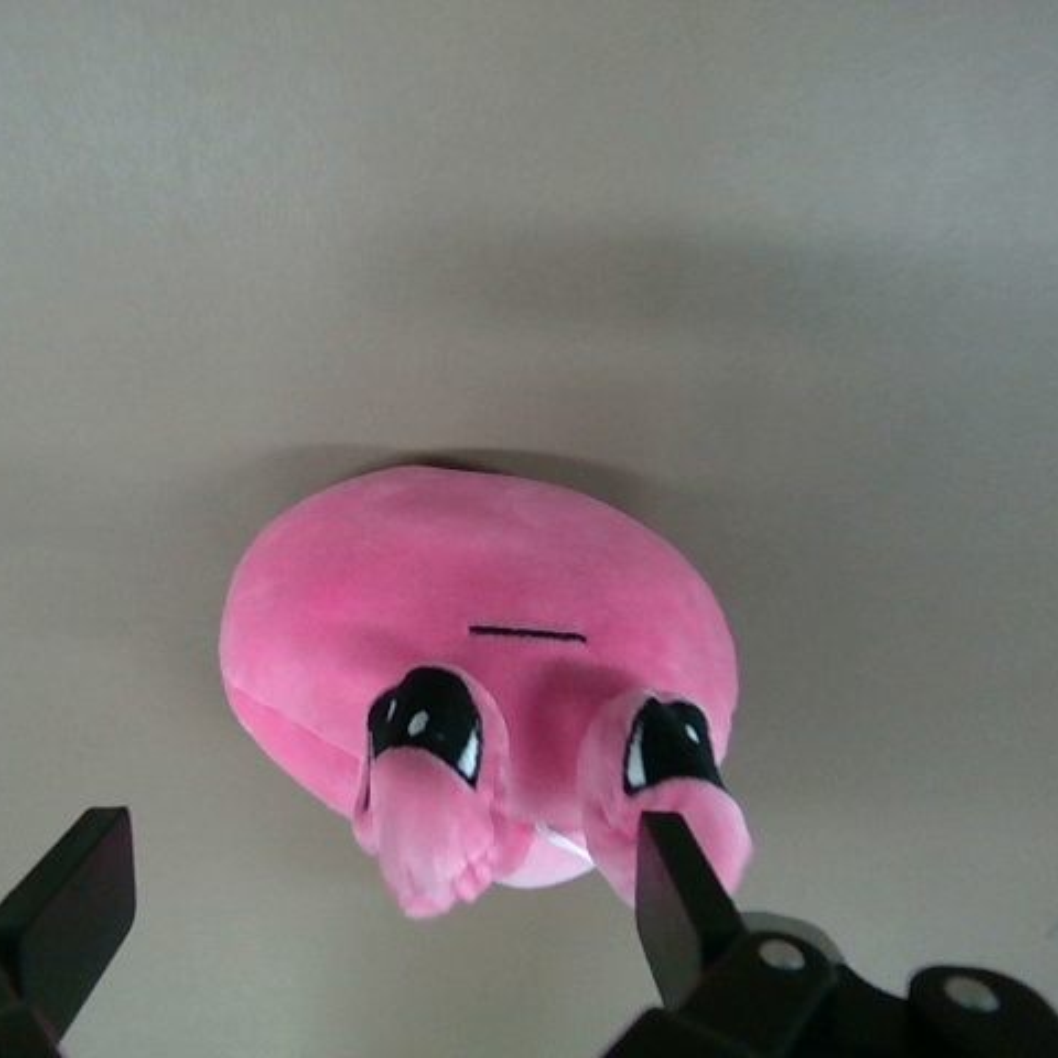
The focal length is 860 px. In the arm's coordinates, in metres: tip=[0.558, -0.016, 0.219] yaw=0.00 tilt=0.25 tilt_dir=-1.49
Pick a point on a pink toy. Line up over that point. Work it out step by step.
Pink toy: at (479, 660)
Spot straight below the gripper: (391, 737)
Offset right in the image ~ 0.023 m
Offset up in the image ~ 0.000 m
Image right, in the arm's axes = (cos(yaw), sin(yaw)) = (cos(0.00), sin(0.00)) = (1.000, 0.000)
Image up, in the arm's axes = (-sin(yaw), cos(yaw)) = (0.000, 1.000)
Move = offset right * image right + offset up * image up = 0.023 * (1.000, 0.000) + 0.000 * (0.000, 1.000) = (0.023, 0.000) m
Target = tip + move = (0.558, -0.016) + (0.023, 0.000) = (0.581, -0.016) m
Distance to move = sqrt(0.023**2 + 0.000**2) = 0.023 m
Lined up to begin with (within 0.02 m)? 0.023 >= 0.02, so no
